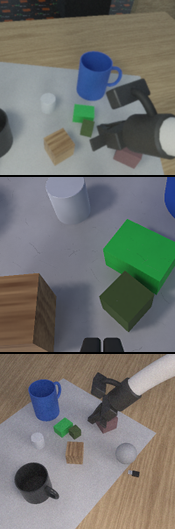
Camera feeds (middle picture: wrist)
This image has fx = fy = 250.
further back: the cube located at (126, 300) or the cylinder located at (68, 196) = cylinder
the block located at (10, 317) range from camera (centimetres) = 16.6
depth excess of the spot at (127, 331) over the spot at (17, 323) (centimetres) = 3.4
